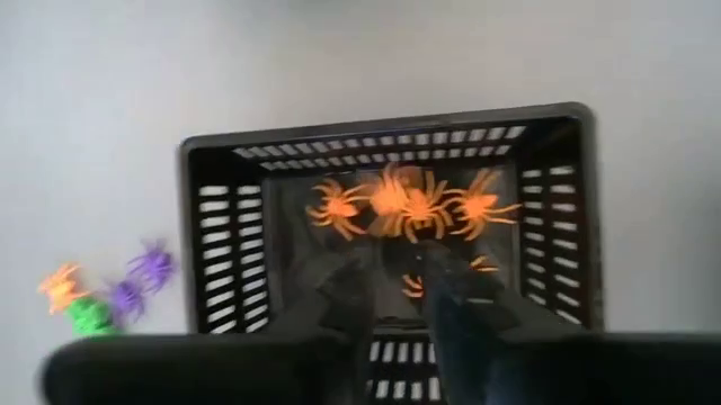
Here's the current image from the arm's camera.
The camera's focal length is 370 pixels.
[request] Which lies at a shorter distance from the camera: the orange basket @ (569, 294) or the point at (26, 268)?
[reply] The orange basket @ (569, 294) is nearer.
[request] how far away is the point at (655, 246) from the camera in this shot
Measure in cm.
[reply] It's about 16.0 cm away.
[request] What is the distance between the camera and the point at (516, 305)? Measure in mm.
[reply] Approximately 67 mm.
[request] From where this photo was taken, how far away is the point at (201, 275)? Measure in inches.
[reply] The point at (201, 275) sits about 5.8 in away.
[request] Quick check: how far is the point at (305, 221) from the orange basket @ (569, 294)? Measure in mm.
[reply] Just about 120 mm.
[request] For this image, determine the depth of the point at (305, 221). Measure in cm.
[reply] About 18.9 cm.
